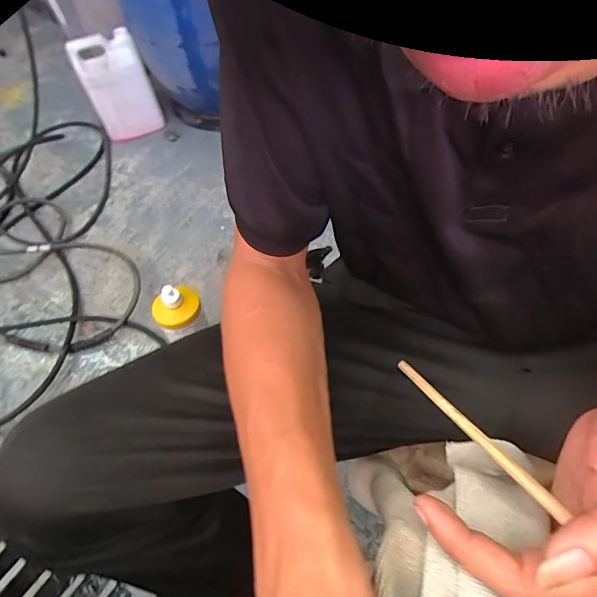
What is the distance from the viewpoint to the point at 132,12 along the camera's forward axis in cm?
106.4

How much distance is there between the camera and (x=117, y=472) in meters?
0.306

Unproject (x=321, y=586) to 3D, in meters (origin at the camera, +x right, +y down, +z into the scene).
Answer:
(0.010, 0.120, 0.180)

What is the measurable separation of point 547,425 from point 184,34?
110.0cm

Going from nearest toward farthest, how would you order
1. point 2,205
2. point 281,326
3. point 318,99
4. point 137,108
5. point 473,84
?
point 473,84 → point 318,99 → point 281,326 → point 2,205 → point 137,108

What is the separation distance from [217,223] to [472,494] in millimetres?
982

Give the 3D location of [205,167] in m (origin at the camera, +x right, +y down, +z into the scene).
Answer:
(-0.266, -0.377, 1.231)

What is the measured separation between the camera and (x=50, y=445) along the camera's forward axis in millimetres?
309

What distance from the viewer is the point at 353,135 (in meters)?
0.272

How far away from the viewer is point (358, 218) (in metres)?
0.327

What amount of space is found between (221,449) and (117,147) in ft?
3.898

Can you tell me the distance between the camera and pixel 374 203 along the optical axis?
317 millimetres

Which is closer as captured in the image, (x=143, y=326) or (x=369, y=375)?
(x=369, y=375)

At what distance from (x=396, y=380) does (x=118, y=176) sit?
1.109m

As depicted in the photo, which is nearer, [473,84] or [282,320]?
[473,84]

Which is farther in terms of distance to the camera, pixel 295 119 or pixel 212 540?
pixel 212 540

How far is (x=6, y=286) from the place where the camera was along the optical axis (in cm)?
106.5

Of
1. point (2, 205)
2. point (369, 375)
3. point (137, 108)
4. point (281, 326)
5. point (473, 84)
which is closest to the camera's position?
point (473, 84)

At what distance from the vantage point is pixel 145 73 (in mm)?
1262

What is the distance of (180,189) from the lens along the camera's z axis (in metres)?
1.200

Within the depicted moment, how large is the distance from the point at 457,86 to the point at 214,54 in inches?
45.21

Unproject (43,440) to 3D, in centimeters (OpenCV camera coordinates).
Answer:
(-18.6, 10.4, 31.3)

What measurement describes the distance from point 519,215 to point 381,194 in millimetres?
94
